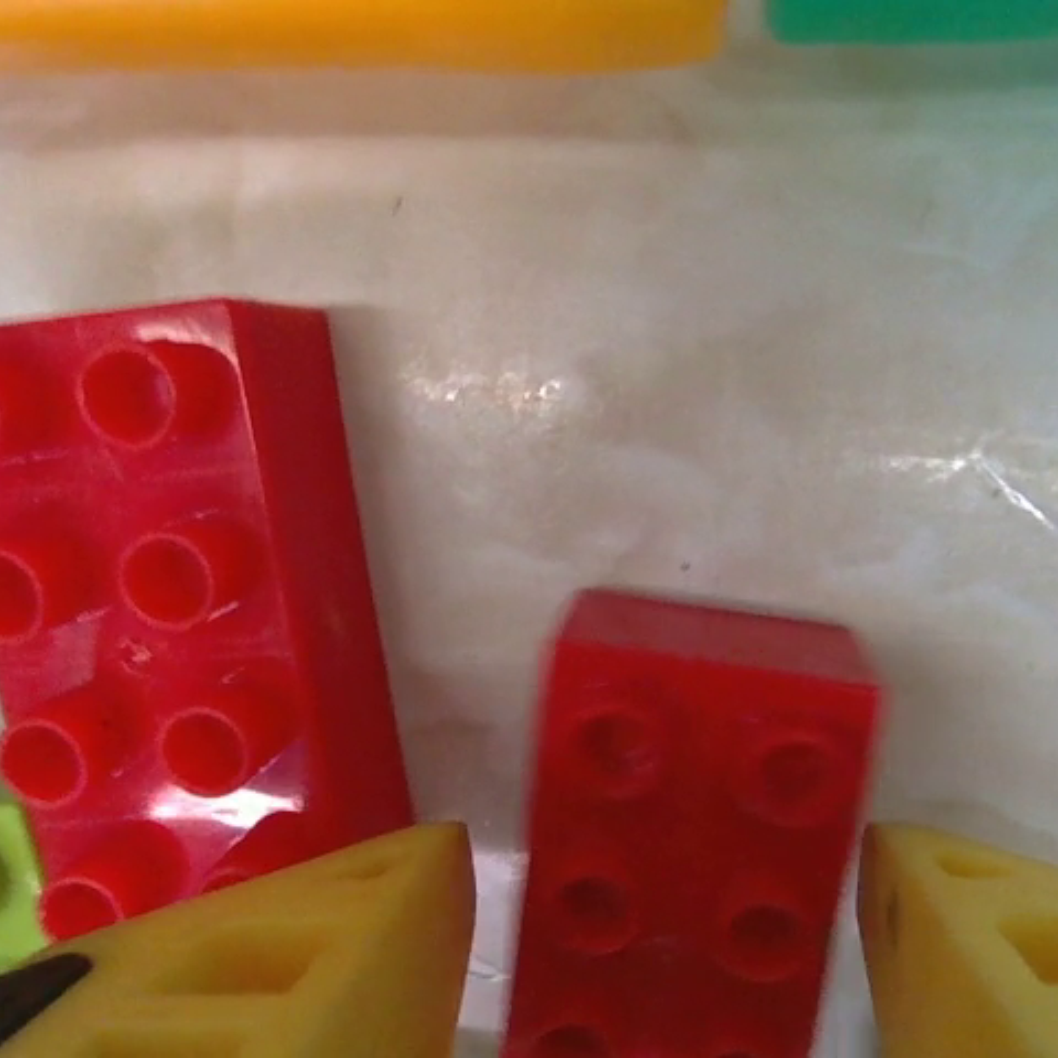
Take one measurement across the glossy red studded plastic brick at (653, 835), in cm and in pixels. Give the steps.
Real size ≈ 3.0 cm
Endpoints: (526, 820), (850, 859)
Size in the image = √((850 − 526)² + (859 − 820)²) = 326 px
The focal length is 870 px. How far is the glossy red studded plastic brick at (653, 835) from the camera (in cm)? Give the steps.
Depth = focal length × real size / size in the image = 870 × 3.0 / 326 = 8.0 cm
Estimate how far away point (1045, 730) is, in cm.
9.8
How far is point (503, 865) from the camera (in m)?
0.105
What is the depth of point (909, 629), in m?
0.097
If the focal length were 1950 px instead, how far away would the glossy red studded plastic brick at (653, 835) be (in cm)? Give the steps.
Depth = focal length × real size / size in the image = 1950 × 3.0 / 326 = 17.9 cm
